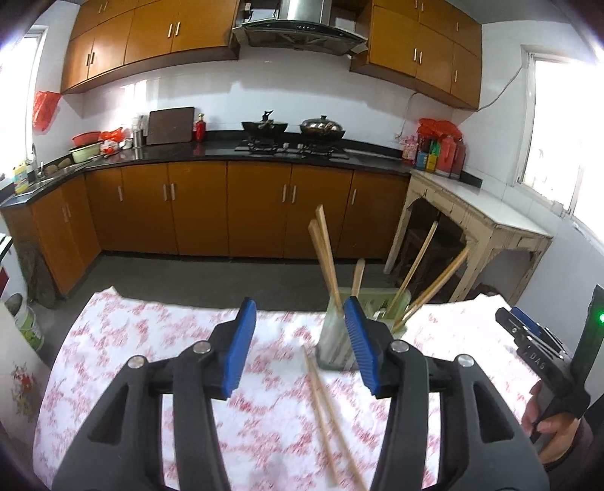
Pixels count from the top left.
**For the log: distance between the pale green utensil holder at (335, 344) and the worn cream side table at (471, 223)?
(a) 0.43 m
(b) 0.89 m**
b

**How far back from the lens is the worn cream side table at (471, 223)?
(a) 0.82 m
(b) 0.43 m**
a

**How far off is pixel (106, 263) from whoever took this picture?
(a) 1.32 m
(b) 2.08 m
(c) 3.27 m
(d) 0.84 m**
a

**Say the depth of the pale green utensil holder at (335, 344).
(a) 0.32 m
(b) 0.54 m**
a

